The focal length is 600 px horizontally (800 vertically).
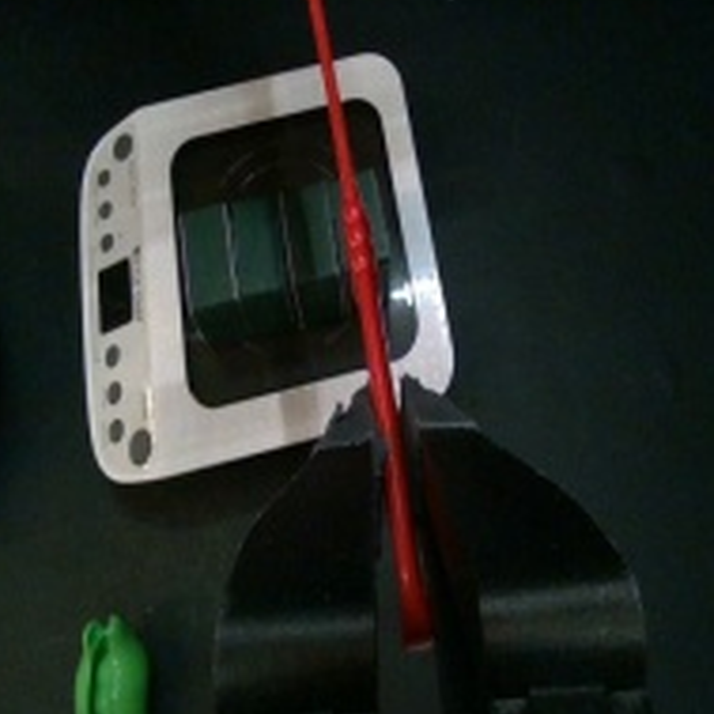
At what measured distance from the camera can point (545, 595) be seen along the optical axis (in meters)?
0.07

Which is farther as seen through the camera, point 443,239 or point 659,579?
point 443,239

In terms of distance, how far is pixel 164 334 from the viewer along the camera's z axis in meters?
0.30

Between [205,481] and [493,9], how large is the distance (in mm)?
275

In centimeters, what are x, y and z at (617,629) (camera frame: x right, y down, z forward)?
(3.2, 2.5, 7.1)

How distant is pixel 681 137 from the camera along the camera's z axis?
0.34 meters

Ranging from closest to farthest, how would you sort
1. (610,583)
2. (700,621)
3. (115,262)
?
(610,583), (700,621), (115,262)

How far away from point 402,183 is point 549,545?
0.24 metres

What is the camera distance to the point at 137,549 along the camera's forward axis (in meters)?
0.30

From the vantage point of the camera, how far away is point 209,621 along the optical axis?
0.941ft

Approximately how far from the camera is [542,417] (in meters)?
0.30

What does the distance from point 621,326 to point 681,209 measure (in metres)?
0.07

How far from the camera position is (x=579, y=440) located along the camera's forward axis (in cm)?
29.7

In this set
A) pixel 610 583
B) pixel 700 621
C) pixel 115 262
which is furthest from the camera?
pixel 115 262

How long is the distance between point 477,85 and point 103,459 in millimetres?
262

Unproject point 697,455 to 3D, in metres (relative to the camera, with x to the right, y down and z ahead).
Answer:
(0.170, 0.037, 0.291)

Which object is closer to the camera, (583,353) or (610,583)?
(610,583)

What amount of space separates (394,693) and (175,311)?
0.571 ft

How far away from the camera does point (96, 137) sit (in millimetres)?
363

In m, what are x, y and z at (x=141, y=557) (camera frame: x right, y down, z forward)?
(-0.107, 0.075, 0.296)

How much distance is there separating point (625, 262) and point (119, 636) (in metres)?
0.29

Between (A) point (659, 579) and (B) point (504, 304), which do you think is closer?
(A) point (659, 579)

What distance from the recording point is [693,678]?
265 millimetres
